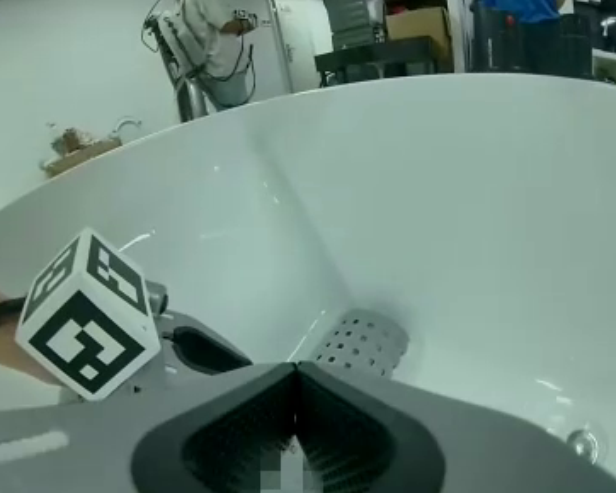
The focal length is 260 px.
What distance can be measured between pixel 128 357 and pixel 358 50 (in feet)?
7.752

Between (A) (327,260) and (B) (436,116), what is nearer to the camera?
(B) (436,116)

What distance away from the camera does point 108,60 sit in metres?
1.824

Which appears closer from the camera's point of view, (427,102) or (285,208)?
(427,102)

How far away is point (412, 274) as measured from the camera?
419 millimetres

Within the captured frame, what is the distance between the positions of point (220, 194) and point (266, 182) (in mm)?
86

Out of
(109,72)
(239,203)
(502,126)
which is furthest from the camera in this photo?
(109,72)

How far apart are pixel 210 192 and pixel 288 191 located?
138 millimetres

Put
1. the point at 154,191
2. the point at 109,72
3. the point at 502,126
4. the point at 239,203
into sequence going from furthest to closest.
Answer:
the point at 109,72 → the point at 239,203 → the point at 154,191 → the point at 502,126

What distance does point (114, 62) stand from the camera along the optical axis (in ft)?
6.179

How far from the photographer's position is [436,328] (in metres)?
0.423

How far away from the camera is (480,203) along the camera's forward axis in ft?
1.054

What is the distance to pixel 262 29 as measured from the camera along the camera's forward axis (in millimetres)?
3246

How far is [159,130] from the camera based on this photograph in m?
2.425

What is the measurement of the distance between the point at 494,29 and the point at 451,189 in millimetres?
2659

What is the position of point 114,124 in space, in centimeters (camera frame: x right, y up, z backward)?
(-194.1, 122.0, -205.3)

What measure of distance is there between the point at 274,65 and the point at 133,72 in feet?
7.580

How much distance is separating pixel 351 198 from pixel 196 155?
0.265 meters

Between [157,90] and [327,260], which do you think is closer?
[327,260]

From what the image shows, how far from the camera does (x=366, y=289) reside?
0.474 m

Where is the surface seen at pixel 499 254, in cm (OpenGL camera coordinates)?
(28.0, -1.3, -33.2)

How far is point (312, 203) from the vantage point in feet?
1.496

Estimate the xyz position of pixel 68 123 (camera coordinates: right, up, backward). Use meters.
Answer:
(-2.247, 1.151, -1.718)
